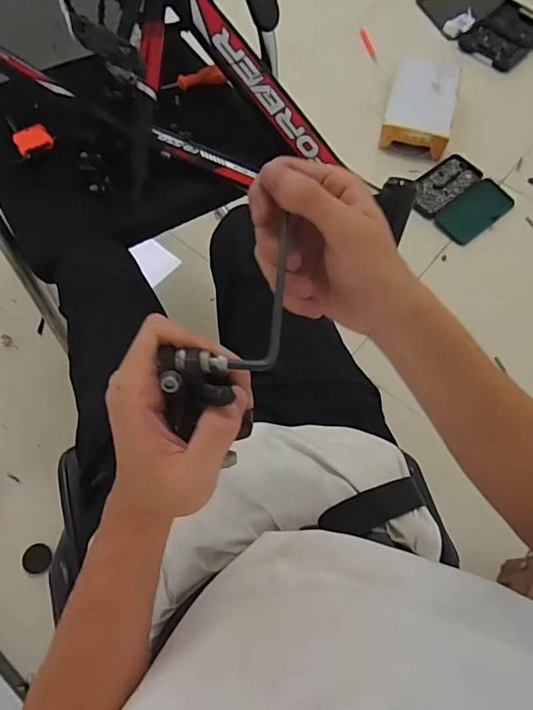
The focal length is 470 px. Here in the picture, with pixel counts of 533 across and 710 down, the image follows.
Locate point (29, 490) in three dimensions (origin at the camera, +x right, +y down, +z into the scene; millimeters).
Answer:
(-504, 289, 973)

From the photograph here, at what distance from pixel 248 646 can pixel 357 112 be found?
1550 millimetres

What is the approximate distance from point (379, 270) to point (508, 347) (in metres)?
1.135

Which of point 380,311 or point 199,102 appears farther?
point 199,102

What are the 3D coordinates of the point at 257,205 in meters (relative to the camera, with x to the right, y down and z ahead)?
(-0.006, -0.085, 0.274)

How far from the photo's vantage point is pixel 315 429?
1.609ft

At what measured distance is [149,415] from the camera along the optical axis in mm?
244

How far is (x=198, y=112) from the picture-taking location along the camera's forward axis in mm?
864

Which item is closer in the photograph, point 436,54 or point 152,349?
point 152,349

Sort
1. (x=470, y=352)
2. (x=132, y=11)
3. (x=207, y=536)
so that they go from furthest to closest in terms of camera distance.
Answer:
(x=132, y=11) → (x=207, y=536) → (x=470, y=352)

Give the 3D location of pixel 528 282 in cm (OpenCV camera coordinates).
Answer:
(69.3, -19.0, 127.0)

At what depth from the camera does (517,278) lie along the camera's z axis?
4.196 feet

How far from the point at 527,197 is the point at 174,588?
1447 millimetres

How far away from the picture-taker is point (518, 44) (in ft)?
5.316

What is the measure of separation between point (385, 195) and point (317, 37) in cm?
124.5

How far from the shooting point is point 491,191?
4.568ft

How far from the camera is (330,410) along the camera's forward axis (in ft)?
1.745

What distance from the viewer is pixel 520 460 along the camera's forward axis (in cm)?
33.0

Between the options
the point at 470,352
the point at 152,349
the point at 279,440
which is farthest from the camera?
the point at 279,440

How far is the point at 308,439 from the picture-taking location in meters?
0.467

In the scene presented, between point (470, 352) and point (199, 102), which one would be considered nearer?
point (470, 352)

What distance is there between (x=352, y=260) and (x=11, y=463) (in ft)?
3.226

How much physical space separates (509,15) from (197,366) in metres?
2.039
